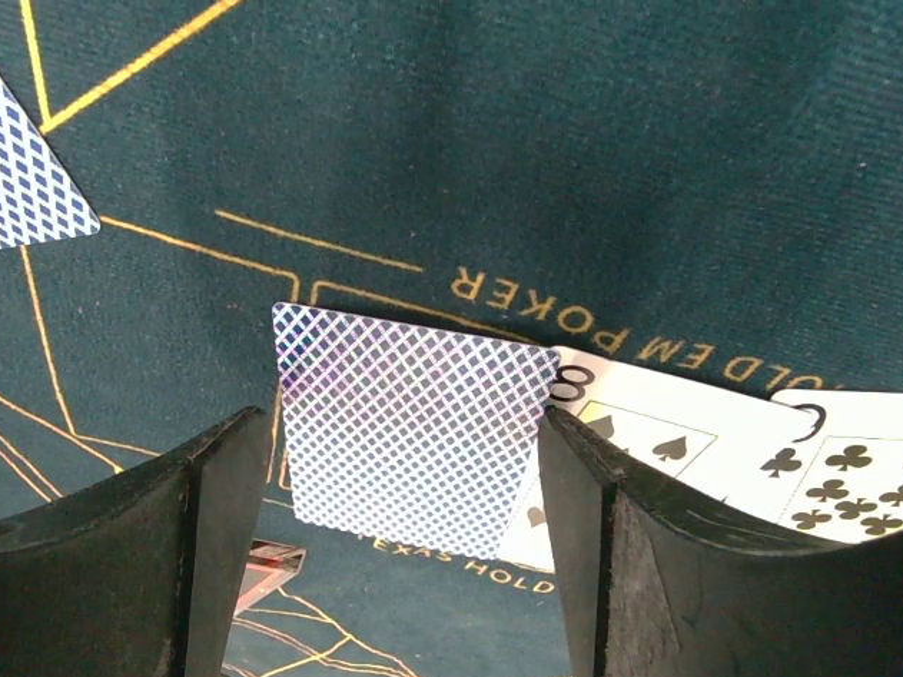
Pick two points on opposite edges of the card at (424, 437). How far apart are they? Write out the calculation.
Physical size: about 6.4 cm
Endpoints: (282, 411), (529, 456)
Apparent size = sqrt((529 - 282)^2 + (456 - 411)^2) = 251 px
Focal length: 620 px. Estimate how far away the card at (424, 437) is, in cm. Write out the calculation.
Depth = focal length * physical size / apparent size = 620 * 6.4 / 251 = 15.8 cm
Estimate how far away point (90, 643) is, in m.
0.07
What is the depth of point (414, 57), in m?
0.09
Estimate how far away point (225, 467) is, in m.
0.12
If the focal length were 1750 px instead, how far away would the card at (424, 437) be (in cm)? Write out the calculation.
Depth = focal length * physical size / apparent size = 1750 * 6.4 / 251 = 44.6 cm
